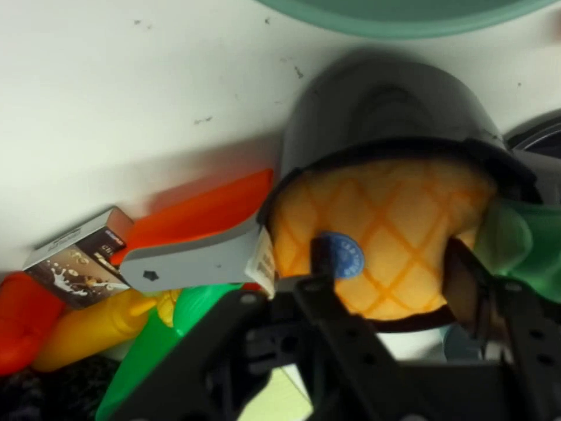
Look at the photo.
Locate the pineapple plushy with one point.
[390, 216]

What's the depth to the surface at [451, 130] (mm)?
Roughly 143mm.

How far away does the surface at [118, 159] sit from the point where this was shot (mm)?
Roughly 249mm.

